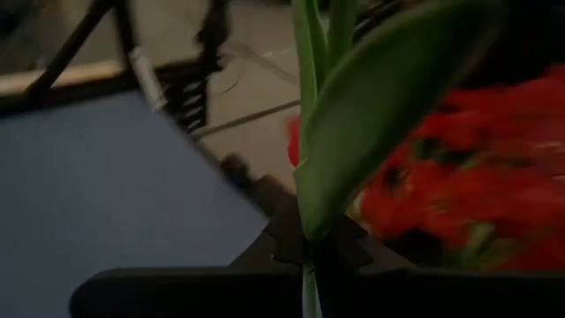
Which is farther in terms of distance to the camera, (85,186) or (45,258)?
(85,186)

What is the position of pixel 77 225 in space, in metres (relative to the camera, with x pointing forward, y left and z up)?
(0.442, 0.324, -0.100)

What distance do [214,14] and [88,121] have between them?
469 mm

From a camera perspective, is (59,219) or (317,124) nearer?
(317,124)

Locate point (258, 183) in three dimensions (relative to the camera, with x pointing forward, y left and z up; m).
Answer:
(0.566, 0.052, -0.042)

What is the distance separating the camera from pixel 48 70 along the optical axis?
63.2 cm

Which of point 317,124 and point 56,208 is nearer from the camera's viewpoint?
point 317,124

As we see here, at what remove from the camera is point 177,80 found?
841mm

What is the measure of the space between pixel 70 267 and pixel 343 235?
0.464 meters

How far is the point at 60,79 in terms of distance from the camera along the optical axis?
718 millimetres

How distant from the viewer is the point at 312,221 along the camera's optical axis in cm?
8.5

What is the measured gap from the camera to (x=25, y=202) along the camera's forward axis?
1.502 ft

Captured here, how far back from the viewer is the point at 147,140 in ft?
2.036

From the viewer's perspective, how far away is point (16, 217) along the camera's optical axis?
1.433ft

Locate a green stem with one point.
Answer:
(308, 132)

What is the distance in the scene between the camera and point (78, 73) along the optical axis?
2.481ft

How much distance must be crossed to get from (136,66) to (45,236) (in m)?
0.466
